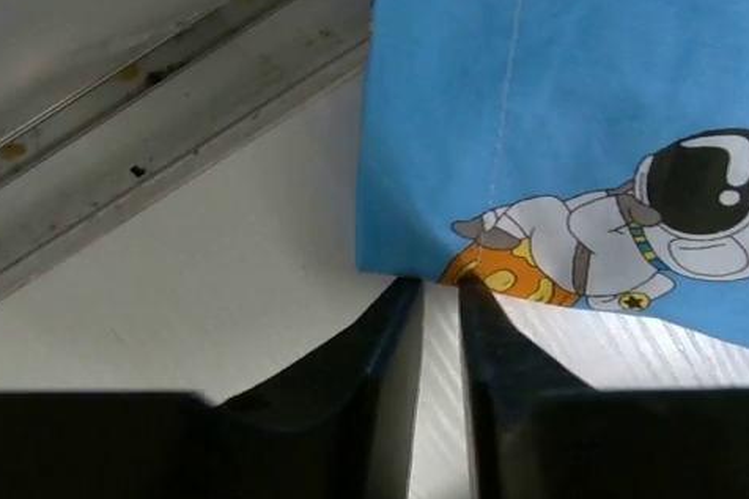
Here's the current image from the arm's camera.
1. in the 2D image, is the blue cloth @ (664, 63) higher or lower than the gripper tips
higher
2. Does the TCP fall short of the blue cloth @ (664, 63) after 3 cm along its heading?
no
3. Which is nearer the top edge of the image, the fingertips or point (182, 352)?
the fingertips
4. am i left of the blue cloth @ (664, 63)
yes
